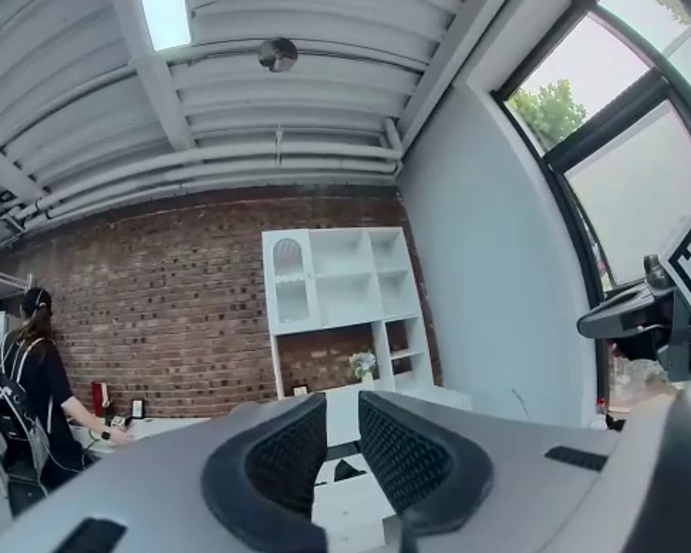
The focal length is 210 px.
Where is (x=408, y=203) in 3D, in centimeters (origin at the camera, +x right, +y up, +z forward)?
(62.1, 71.5, 202.4)

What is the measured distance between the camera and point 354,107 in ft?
5.094

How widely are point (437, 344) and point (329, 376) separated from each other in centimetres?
98.3

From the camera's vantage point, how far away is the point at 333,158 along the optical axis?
165.9 centimetres

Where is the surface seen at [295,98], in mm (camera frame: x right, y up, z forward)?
(-374, 1381, 1377)

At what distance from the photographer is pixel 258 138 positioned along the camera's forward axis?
64.89 inches

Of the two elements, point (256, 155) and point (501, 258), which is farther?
point (256, 155)

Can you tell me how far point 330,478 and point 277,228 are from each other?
5.539 ft

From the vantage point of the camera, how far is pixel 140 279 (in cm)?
125.9

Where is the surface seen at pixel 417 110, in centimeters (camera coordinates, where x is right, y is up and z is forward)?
(59.1, 136.5, 148.1)

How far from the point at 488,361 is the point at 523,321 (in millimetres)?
395

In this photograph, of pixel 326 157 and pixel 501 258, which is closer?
pixel 501 258

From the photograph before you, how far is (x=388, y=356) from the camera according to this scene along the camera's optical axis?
1.305 meters

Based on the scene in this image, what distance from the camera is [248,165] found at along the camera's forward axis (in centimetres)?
146.3

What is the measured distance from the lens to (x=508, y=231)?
3.601 ft

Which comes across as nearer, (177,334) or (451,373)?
(177,334)

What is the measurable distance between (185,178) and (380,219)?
1.685 meters

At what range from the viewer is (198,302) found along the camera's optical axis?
1356 millimetres

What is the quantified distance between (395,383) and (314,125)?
87.94 inches

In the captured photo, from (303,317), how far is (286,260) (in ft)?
1.206

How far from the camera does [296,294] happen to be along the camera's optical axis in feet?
4.142
